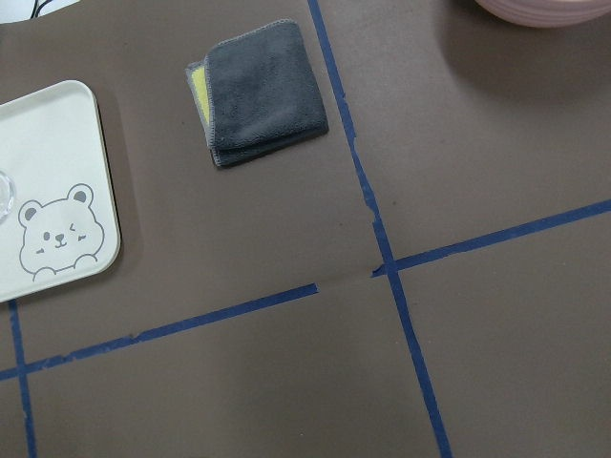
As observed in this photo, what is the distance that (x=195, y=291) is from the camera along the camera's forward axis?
0.440 metres

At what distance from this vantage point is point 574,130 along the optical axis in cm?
40.1

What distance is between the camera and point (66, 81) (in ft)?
1.630

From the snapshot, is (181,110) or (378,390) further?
(181,110)

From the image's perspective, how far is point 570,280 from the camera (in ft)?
1.251

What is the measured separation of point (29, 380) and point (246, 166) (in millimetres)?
317

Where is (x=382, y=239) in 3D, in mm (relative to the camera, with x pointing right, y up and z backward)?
(71, -11, -415)

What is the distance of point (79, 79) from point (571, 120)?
51.7cm

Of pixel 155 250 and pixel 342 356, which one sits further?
pixel 155 250

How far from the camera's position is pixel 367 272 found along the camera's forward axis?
1.355 ft

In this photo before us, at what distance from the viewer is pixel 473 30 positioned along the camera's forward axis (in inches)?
17.03

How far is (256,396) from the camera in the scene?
0.412 metres

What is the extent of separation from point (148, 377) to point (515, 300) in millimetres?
351

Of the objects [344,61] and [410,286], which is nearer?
[410,286]

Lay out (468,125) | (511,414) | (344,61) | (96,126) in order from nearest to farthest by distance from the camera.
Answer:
(511,414) < (468,125) < (344,61) < (96,126)

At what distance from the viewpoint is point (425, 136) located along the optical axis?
424 mm

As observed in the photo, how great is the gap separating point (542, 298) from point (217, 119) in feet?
1.133

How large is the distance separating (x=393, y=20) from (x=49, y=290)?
0.457m

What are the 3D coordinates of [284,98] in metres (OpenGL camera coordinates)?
(-0.023, 0.129, -0.440)

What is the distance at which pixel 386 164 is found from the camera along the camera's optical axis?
426 mm

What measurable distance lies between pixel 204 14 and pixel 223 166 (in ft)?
0.588

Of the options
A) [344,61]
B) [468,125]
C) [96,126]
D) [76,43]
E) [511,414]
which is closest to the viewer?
[511,414]

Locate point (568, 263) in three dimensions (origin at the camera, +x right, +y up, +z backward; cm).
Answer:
(22.8, -3.2, -38.3)
